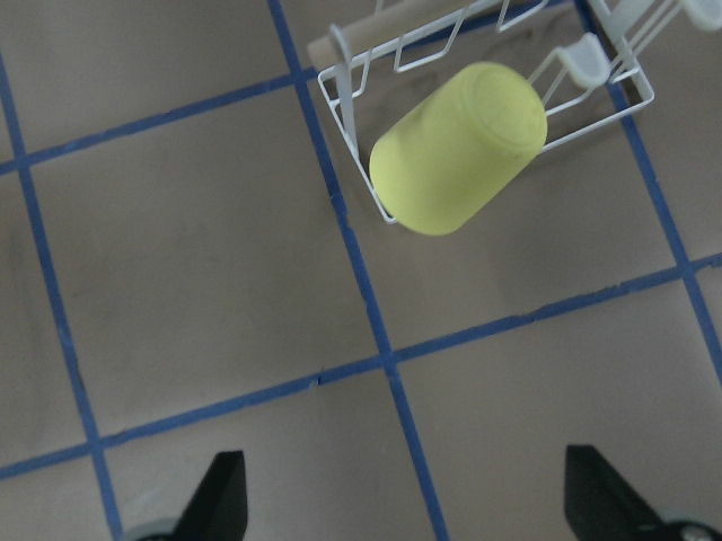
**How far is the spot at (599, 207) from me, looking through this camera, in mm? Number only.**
411

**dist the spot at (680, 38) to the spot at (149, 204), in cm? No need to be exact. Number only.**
45

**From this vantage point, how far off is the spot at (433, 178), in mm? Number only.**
311

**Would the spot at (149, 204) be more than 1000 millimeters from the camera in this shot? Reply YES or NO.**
NO

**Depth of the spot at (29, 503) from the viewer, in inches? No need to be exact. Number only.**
16

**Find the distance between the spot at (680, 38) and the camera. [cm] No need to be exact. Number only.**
42

